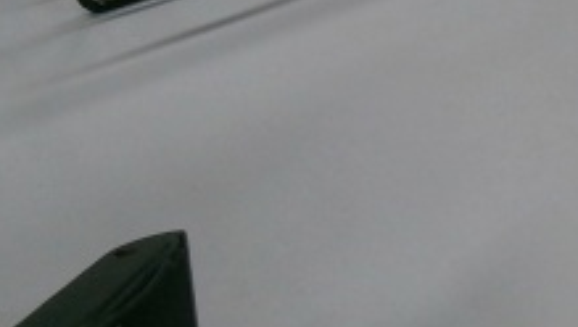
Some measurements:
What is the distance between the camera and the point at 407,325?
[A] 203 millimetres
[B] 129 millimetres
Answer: [B]
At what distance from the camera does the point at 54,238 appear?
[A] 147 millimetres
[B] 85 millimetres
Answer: [A]
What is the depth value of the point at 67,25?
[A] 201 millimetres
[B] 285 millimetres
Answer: [A]
